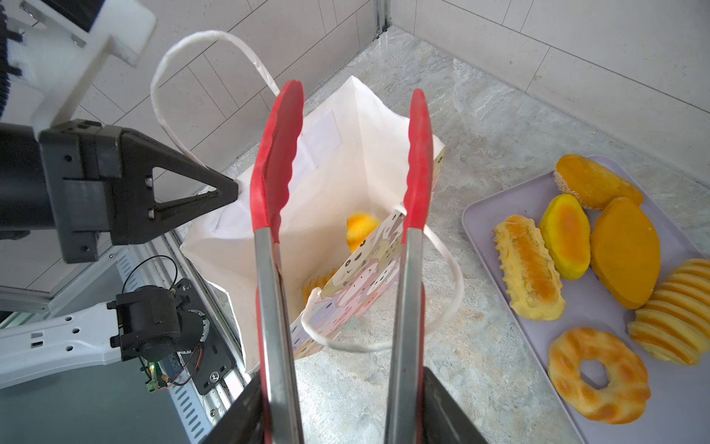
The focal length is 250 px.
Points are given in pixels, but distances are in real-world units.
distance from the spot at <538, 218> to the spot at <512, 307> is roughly 16 cm
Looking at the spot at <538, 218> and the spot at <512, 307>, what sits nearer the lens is the spot at <512, 307>.
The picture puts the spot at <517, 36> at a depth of 47 cm.
